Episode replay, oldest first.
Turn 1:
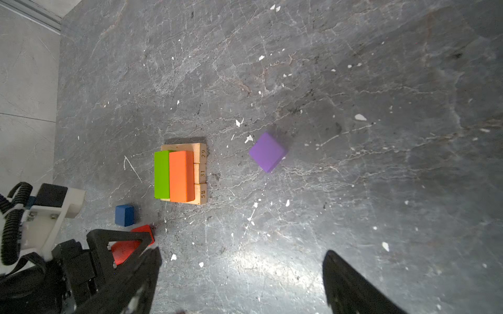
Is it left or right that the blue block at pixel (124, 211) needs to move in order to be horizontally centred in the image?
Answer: Right.
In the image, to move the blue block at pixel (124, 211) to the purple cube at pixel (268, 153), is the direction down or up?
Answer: Up.
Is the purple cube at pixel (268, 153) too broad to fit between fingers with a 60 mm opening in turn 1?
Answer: No.
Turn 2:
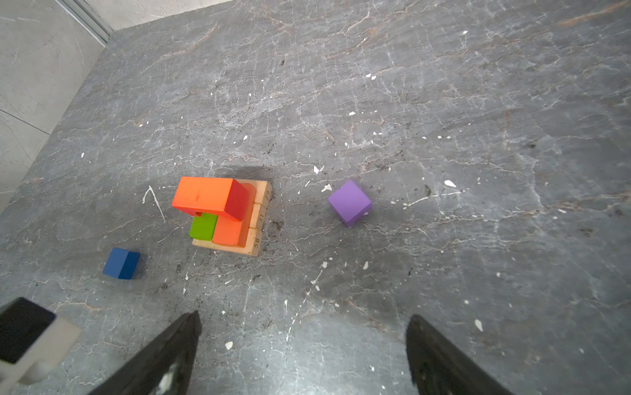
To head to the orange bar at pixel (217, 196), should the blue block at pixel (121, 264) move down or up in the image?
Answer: Up.
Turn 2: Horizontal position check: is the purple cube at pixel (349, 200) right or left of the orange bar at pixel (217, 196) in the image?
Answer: Right.
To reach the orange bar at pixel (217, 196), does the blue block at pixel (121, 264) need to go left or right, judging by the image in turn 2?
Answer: Right.
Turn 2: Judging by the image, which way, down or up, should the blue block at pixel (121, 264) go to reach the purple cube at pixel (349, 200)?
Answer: Up.
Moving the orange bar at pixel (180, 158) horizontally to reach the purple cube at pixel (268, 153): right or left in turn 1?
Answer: Right.
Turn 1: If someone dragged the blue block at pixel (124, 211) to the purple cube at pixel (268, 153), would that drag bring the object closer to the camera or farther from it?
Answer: Closer.
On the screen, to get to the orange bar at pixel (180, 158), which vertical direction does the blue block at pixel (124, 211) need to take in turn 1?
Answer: Up.
